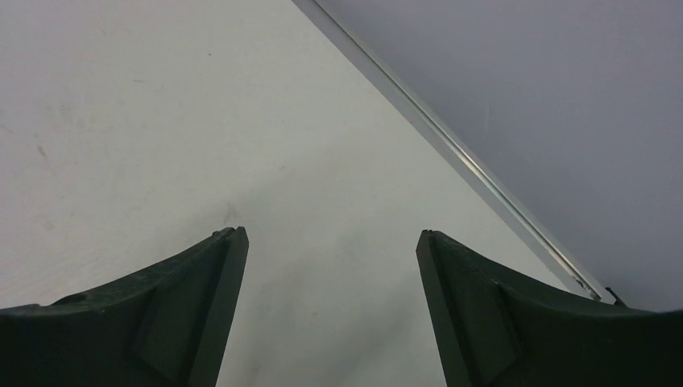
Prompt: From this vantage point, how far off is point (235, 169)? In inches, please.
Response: 10.3

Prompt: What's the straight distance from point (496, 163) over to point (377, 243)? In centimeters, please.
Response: 18.0

